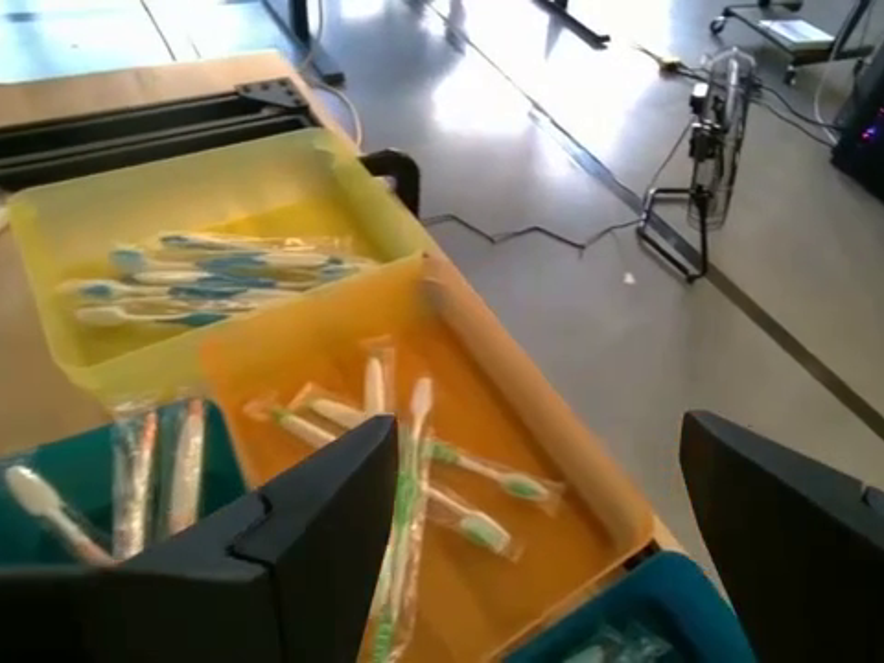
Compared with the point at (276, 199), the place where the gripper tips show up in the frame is lower.
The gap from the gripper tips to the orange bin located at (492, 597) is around 28.7 centimetres.
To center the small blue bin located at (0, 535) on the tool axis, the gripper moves 25.7 centimetres to the left and 14.3 centimetres down.
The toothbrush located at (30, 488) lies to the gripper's left.
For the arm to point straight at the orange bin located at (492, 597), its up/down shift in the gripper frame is 22.1 centimetres down.
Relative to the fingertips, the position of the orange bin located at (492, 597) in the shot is lower.
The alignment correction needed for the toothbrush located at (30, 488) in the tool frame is 24.8 centimetres to the left and 12.6 centimetres down.
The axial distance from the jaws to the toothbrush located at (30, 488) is 15.7 centimetres.
